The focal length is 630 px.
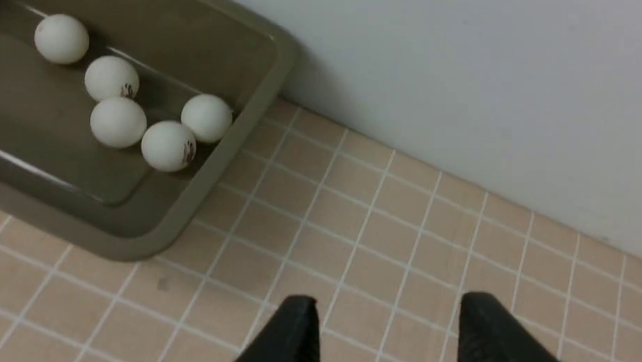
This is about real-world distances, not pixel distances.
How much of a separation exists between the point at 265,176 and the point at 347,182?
73 millimetres

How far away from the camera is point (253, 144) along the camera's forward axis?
55.7 centimetres

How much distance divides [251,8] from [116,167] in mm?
166

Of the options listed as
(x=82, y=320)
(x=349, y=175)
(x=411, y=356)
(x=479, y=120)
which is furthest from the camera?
(x=349, y=175)

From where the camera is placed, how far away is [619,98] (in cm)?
45.3

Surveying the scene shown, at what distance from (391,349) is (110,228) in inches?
9.16

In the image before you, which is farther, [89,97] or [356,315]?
[89,97]

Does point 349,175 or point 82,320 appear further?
point 349,175

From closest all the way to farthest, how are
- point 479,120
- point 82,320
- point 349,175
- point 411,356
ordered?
point 82,320
point 411,356
point 479,120
point 349,175

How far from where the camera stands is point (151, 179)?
1.685 ft

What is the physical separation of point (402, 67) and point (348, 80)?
5.6cm

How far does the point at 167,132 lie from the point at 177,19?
9.4 centimetres

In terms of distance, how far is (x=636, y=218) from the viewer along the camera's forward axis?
1.825ft

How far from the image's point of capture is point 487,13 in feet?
1.429

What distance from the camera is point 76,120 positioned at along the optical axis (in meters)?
0.524

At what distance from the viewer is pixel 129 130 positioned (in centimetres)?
49.8

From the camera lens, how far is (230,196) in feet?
1.728

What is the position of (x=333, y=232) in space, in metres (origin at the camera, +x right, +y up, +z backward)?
(0.010, -0.043, -0.531)

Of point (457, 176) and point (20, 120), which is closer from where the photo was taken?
point (20, 120)

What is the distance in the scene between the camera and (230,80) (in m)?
0.540

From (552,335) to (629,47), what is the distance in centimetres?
25.1

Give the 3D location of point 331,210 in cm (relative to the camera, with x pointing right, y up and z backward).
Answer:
(0.9, -2.6, -54.1)

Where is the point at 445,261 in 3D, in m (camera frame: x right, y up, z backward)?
(0.108, -0.070, -0.542)
